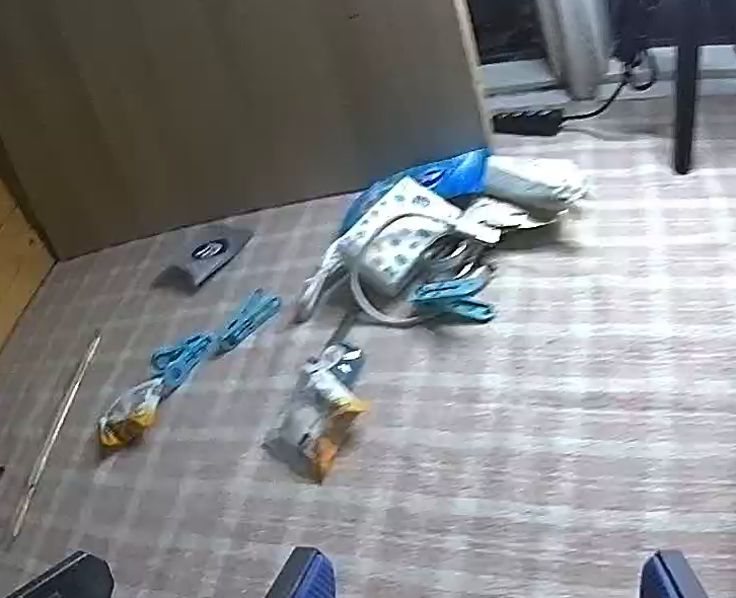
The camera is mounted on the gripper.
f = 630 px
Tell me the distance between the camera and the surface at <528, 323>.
around 371mm

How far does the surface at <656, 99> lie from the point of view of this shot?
around 499mm

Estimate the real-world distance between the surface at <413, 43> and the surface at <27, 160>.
around 484mm

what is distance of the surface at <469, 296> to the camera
around 377mm

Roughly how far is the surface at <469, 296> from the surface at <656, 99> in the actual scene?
around 291mm

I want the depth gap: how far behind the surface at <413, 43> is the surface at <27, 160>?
around 199mm

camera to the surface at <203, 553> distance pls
around 346mm

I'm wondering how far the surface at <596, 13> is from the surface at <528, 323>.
around 313mm

